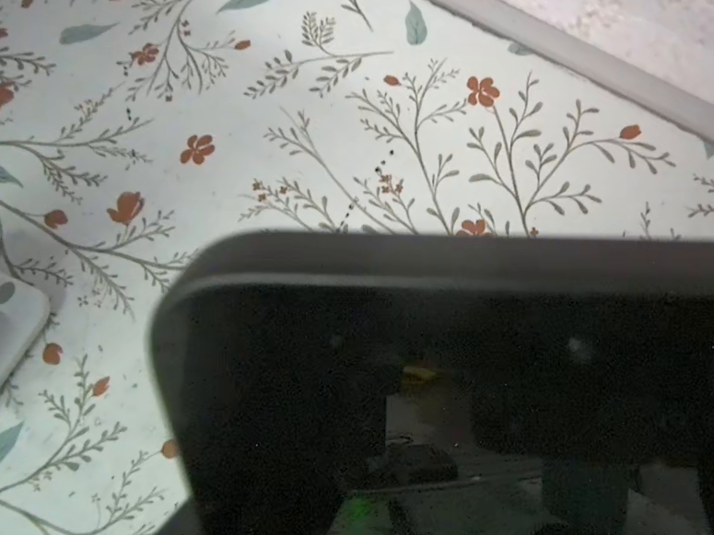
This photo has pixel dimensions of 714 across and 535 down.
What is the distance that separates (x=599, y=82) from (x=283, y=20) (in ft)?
0.592

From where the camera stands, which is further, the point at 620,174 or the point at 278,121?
the point at 278,121

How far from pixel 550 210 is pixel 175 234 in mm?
176

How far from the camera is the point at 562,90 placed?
29.9 cm

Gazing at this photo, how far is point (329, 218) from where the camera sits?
0.305 metres

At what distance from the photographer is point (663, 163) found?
275 millimetres

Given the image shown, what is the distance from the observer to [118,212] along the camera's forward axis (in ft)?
1.082

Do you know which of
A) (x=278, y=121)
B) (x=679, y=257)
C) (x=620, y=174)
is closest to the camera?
(x=679, y=257)

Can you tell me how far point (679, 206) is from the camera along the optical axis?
0.267 metres

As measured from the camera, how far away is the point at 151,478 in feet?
0.933

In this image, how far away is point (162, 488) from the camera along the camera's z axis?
28.2cm

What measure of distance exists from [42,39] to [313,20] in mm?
151

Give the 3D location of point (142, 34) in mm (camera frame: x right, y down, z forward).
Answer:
(-118, -125, 367)

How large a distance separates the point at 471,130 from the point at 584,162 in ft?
0.194

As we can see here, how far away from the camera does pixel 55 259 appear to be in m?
0.328

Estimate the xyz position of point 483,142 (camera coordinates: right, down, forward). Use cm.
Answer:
(6.3, -5.8, 30.0)

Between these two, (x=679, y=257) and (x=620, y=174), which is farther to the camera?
(x=620, y=174)

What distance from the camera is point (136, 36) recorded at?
1.205 feet

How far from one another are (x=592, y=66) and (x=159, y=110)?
0.232 metres

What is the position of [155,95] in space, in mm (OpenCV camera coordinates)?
(-103, -88, 350)

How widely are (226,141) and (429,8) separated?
12.8 cm

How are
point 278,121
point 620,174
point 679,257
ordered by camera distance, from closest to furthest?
point 679,257
point 620,174
point 278,121
